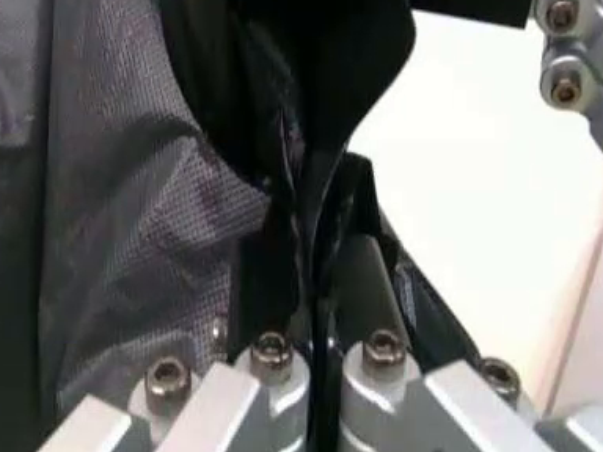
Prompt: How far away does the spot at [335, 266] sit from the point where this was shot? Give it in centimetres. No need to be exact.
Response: Estimated at 12 centimetres.

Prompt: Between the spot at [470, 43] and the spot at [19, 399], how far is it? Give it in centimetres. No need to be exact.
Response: 42 centimetres

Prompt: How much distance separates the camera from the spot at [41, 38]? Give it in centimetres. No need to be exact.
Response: 18 centimetres, roughly.

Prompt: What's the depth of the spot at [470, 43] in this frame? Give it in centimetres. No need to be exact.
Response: I'd estimate 47 centimetres.

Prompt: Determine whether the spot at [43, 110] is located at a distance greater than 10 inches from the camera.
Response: no

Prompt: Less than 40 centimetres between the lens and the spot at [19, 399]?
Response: yes

